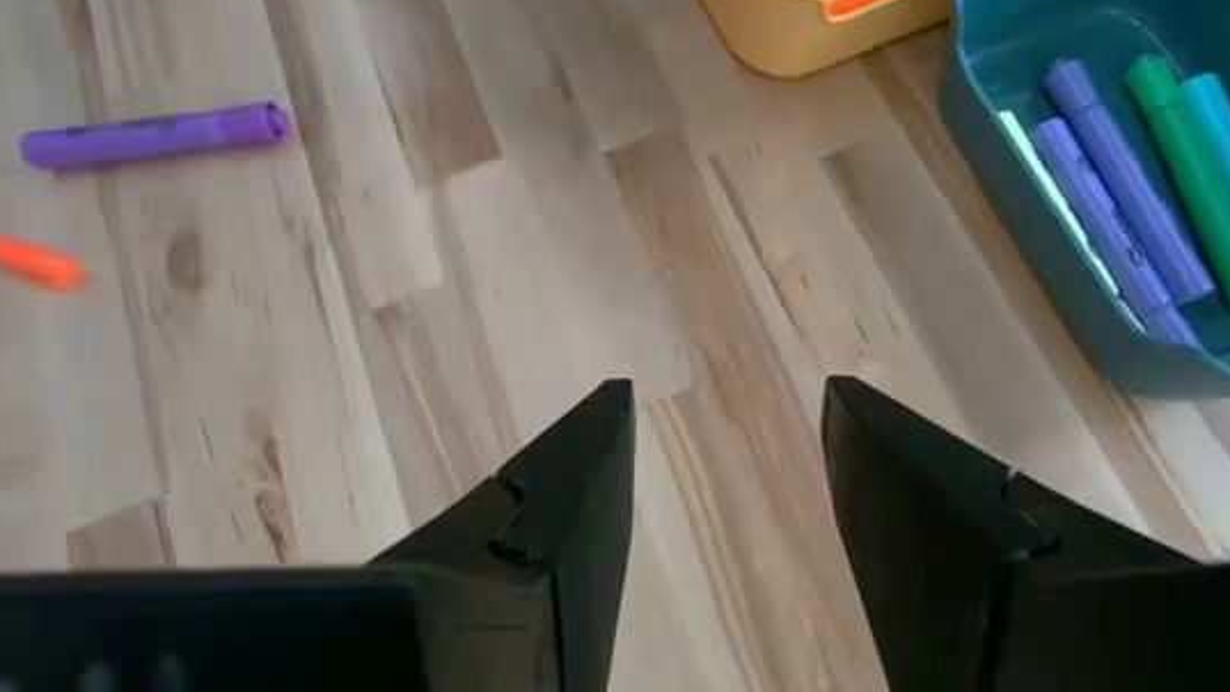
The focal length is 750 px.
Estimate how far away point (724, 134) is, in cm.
35.3
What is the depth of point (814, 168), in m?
0.345
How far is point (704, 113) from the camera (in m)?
0.358
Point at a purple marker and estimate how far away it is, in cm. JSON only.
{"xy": [237, 127], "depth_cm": 35.2}
